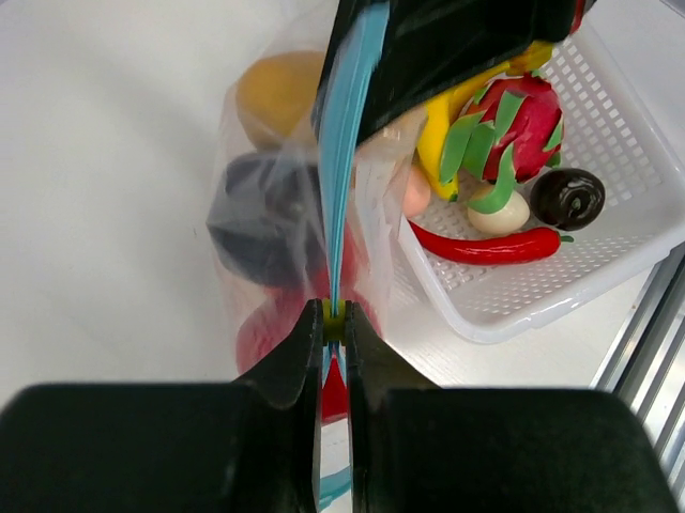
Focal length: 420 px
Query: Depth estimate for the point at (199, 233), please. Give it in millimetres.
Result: 388 millimetres or so.
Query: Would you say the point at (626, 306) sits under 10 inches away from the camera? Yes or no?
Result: no
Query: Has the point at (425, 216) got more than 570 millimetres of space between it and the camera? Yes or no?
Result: no
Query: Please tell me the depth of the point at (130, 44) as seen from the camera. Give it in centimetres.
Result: Maybe 42.4 centimetres.
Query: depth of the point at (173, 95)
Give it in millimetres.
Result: Around 417 millimetres.
